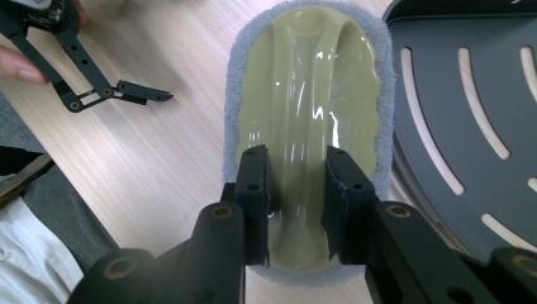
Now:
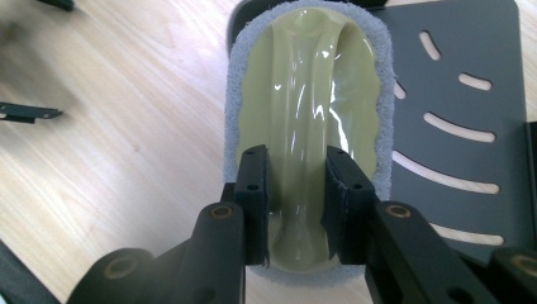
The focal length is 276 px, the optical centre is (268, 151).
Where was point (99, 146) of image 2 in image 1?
[202, 134]
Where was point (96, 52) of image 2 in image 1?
[209, 35]
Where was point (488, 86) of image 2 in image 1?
out of view
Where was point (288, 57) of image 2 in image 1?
moved
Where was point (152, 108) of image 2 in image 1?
hidden
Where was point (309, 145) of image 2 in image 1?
moved
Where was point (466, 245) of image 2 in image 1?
out of view
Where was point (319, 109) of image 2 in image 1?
moved
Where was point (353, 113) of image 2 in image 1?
moved
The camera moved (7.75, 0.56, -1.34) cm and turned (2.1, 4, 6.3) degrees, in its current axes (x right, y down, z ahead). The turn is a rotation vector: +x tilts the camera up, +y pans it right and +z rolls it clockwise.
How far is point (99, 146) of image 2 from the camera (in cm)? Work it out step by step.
In image 1: (202, 134)
Lens distortion: small
Corrected for the turn = (202, 134) rotated by (-2.1, -4, -6.3) degrees = (180, 152)
Parallax in x = 180 − 99 = 81 px
Pixels from centre = 180 − 268 = -88 px
Depth = (focal length × move right − pixels from centre × move ahead) ÷ parallax = (276 × 7.75 − (-88) × (-1.34)) ÷ 81 = (2139 − 117.92) ÷ 81 = 2021.08 ÷ 81 = 25.0 cm
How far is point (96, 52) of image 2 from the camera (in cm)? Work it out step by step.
In image 1: (209, 35)
Lens distortion: small
Corrected for the turn = (209, 35) rotated by (-2.1, -4, -6.3) degrees = (178, 53)
Parallax in x = 178 − 96 = 82 px
Pixels from centre = 178 − 268 = -90 px
Depth = (focal length × move right − pixels from centre × move ahead) ÷ parallax = (276 × 7.75 − (-90) × (-1.34)) ÷ 82 = (2139 − 120.6) ÷ 82 = 2018.4 ÷ 82 = 24.6 cm
